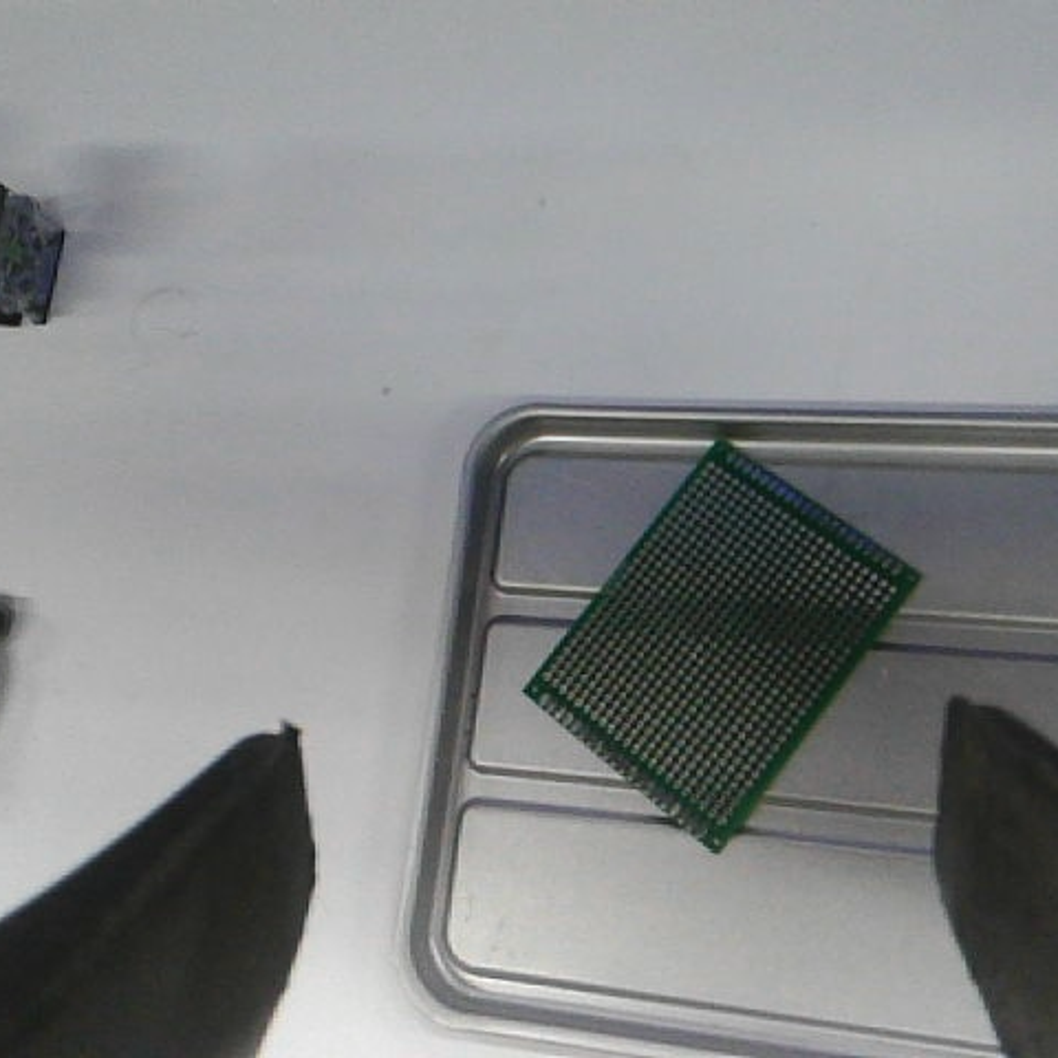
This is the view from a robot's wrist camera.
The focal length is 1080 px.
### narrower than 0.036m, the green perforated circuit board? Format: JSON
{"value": false}

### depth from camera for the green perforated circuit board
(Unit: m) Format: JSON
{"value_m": 0.257}

